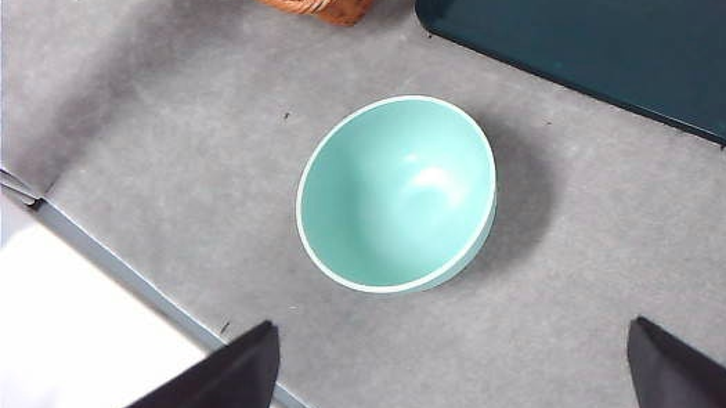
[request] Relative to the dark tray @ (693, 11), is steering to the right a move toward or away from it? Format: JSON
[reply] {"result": "toward"}
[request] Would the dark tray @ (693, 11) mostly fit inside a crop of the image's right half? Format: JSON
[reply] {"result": "yes"}
